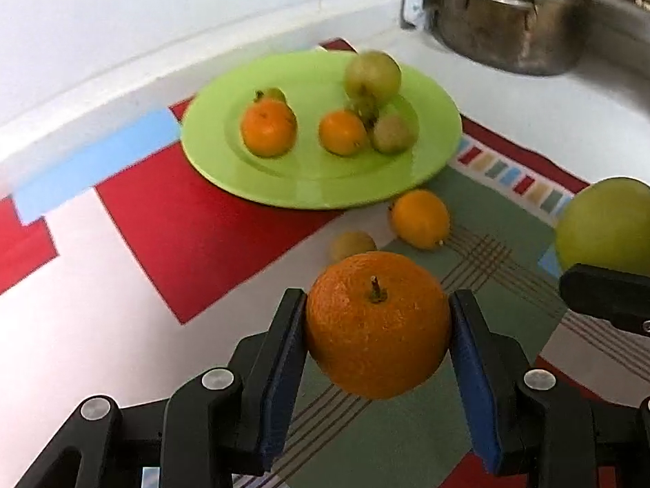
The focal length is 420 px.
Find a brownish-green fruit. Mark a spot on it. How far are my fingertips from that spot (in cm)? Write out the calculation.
Where the fingertips would meet: pixel (377, 301), depth ≈ 13.1 cm
Brownish-green fruit: pixel (373, 73), depth ≈ 33.0 cm
Ahead = object depth - fingertip depth = 33.0 - 13.1 = 19.9 cm
Right of the fingertips ≈ -0.3 cm
Down from the fingertips ≈ -12.9 cm
Total distance = √(ahead² + right² + down²) = √(19.9² + (-0.3)² + (-12.9)²) = 23.7 cm
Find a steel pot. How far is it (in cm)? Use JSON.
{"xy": [495, 17], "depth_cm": 41.9}
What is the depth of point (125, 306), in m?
0.21
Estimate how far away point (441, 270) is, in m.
0.24
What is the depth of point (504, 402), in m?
0.07
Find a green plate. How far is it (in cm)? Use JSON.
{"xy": [307, 176], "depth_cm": 29.2}
